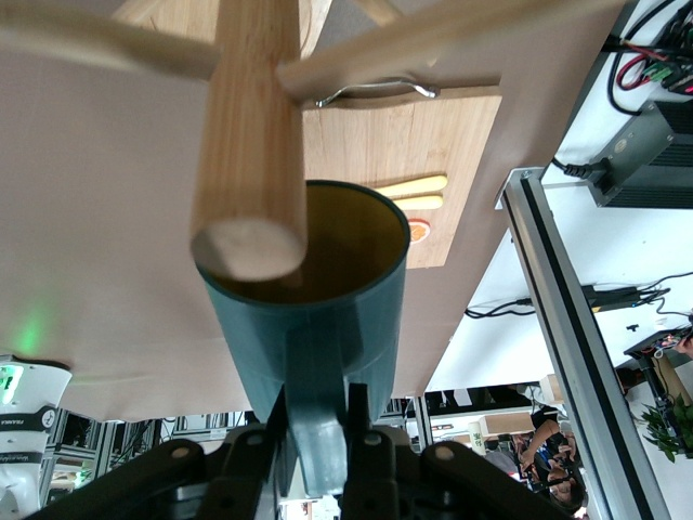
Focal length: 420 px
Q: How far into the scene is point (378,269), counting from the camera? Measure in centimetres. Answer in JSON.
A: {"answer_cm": 18.7}
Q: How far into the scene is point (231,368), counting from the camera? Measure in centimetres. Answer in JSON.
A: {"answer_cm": 111.0}
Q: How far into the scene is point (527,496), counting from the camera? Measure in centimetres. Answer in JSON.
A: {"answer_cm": 9.4}
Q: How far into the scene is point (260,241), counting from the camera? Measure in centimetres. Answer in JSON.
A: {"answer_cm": 8.3}
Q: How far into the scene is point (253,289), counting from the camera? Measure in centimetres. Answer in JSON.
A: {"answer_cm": 15.4}
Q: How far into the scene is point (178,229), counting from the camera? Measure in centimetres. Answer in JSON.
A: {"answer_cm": 55.9}
